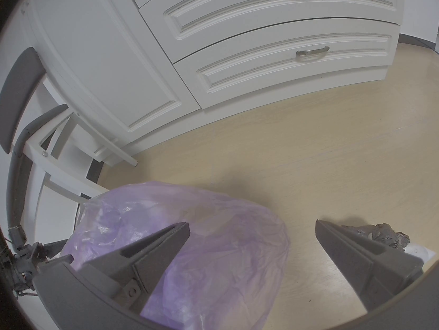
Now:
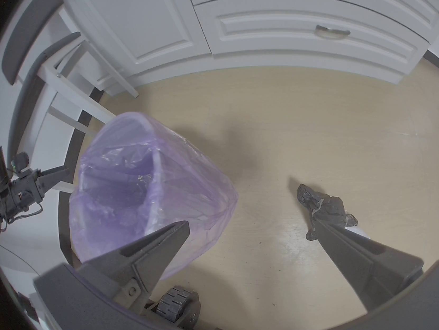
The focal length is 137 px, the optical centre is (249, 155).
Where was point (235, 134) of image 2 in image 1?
[247, 187]
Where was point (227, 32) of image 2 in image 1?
[212, 83]
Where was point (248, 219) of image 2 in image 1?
[289, 280]
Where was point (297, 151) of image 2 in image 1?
[320, 186]
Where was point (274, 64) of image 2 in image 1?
[265, 103]
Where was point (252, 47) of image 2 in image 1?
[240, 92]
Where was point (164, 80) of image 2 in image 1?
[161, 144]
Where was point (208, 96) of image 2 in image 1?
[208, 153]
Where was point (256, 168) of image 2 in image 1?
[282, 219]
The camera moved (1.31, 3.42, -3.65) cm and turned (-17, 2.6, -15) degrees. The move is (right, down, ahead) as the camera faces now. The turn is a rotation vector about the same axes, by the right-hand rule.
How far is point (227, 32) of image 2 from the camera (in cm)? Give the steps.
Match in image 1: (212, 83)
Lens distortion: too large to triangulate
Estimated depth ≈ 33.7 cm
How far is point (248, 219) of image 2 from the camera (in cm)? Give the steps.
Match in image 1: (289, 280)
Lens distortion: too large to triangulate
Estimated depth ≈ 32.4 cm
